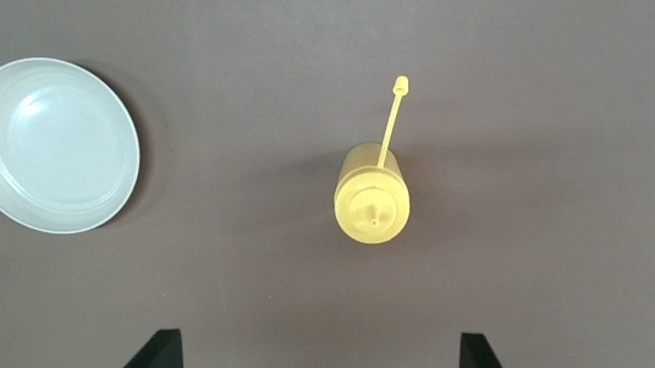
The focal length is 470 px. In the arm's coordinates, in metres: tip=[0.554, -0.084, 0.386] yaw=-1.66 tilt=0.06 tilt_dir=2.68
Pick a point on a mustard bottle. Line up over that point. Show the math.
Mustard bottle: at (372, 201)
Going straight down, the gripper lands at: (346, 197)
Gap right in the picture ≈ 0.020 m
Gap up in the picture ≈ -0.002 m
Picture right, in the arm's axes = (cos(yaw), sin(yaw)) = (cos(-1.66), sin(-1.66)) = (-0.089, -0.996)
Picture up, in the arm's axes = (-sin(yaw), cos(yaw)) = (0.996, -0.089)
Move = gap right · picture right + gap up · picture up = 0.020 · (-0.089, -0.996) + (-0.002) · (0.996, -0.089) = (-0.004, -0.020) m
New position = tip + move = (0.554, -0.084) + (-0.004, -0.020) = (0.550, -0.104) m
Length of the move = √((-0.004)² + (-0.020)²) = 0.02040 m
Lined up already (within 0.02 m)? 0.02040 ≥ 0.02, so no
